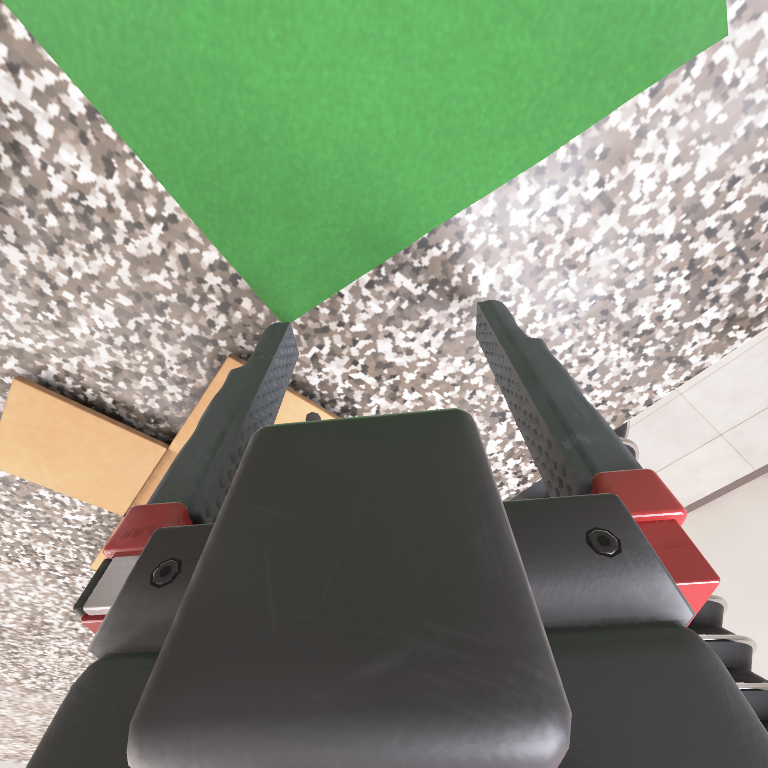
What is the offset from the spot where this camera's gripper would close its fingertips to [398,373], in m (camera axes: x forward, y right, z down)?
(0.037, 0.008, 0.019)

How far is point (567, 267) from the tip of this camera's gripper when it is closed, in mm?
89

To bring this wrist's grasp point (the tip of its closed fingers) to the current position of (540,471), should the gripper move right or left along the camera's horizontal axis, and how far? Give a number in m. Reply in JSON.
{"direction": "right", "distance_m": 0.042}

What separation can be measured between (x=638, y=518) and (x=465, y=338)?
0.435ft

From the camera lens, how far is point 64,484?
0.771 ft

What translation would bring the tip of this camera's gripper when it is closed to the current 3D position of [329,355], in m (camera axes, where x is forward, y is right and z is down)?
(0.030, -0.029, 0.010)

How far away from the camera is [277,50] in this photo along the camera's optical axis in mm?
128

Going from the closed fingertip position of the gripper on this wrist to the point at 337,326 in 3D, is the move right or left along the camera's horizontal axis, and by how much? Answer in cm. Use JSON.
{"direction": "left", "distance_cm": 2.4}

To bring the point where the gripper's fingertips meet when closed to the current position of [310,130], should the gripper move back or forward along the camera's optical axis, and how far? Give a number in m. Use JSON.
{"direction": "back", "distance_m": 0.026}

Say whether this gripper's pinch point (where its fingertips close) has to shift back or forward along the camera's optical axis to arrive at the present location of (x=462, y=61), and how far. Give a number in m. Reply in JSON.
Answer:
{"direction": "back", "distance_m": 0.036}

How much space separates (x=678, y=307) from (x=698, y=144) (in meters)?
0.07

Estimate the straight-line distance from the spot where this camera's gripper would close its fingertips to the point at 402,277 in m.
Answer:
0.03

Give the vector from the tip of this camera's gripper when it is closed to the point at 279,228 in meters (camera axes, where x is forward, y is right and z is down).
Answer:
(-0.007, -0.045, -0.042)

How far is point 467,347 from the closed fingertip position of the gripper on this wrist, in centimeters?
5.2

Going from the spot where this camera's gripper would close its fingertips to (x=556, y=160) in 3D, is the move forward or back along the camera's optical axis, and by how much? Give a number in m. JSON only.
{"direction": "back", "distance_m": 0.019}

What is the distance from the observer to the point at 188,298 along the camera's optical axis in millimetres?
178

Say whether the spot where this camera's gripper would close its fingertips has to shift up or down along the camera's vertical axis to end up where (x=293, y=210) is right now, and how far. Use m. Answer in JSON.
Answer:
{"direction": "up", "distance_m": 0.048}

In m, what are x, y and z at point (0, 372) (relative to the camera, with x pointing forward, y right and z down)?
(0.200, -0.205, -0.006)

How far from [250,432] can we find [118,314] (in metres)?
0.12

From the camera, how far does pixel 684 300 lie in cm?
18.2
